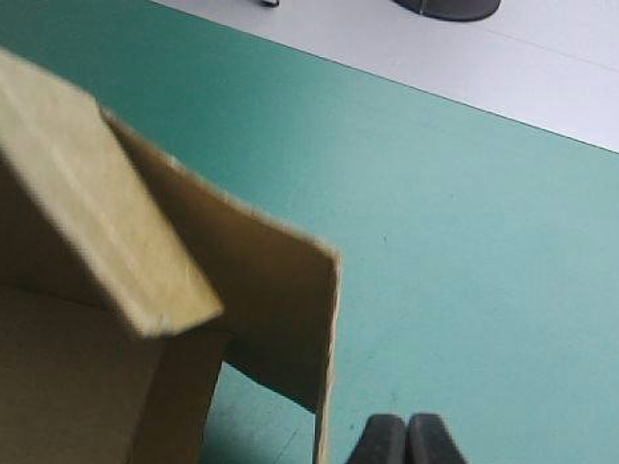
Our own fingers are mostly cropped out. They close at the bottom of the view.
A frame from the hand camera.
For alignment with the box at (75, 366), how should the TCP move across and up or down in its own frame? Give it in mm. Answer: left by 190 and down by 106
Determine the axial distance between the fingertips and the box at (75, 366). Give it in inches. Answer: 9.5
